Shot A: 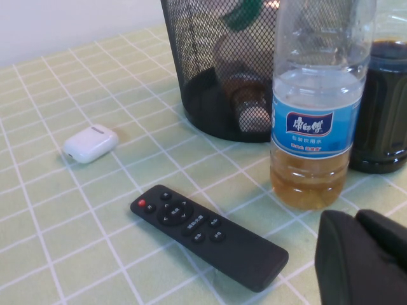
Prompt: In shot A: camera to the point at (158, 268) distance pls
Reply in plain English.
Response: Roughly 30.5 centimeters from the viewpoint.

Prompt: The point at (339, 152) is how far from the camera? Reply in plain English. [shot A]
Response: Roughly 29.4 centimeters.

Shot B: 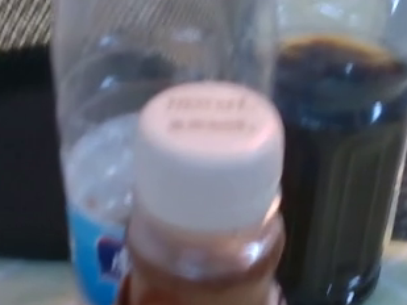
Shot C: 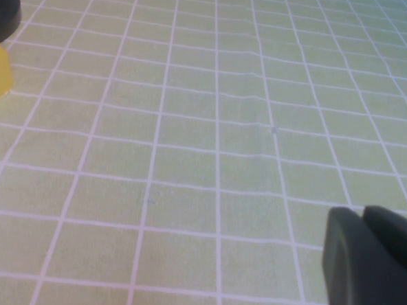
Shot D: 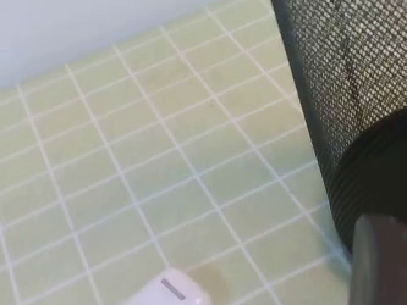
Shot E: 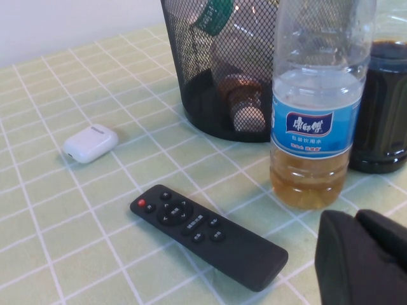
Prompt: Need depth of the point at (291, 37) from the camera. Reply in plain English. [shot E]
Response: Roughly 25.4 centimeters.

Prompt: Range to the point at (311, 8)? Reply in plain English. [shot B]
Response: Close to 27.3 centimeters.

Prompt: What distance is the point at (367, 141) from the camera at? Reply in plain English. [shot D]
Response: About 36.7 centimeters from the camera.

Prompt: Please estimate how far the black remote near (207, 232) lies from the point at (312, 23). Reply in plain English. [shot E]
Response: I get 17.0 centimeters.

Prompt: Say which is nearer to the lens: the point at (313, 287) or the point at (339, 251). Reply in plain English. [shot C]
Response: The point at (339, 251), I think.

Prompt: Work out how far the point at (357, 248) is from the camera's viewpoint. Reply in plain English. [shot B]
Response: Roughly 32.0 centimeters.

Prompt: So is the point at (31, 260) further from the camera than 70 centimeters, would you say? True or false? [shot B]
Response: False.

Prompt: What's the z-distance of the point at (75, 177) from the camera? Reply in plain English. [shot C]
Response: It's about 32.1 centimeters away.

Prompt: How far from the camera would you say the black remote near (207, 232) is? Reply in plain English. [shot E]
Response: Roughly 30.6 centimeters.

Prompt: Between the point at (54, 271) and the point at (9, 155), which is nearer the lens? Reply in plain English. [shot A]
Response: I'd say the point at (54, 271).

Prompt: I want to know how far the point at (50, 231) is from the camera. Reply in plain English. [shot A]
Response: About 34.9 centimeters from the camera.

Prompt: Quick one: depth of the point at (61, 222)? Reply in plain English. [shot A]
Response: The depth is 35.7 centimeters.

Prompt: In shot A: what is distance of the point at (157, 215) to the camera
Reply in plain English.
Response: The depth is 33.4 centimeters.

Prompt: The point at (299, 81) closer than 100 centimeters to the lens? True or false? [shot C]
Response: True.

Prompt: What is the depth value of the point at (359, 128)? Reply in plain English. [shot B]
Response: Depth: 28.3 centimeters.

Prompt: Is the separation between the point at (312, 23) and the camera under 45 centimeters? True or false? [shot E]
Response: True.

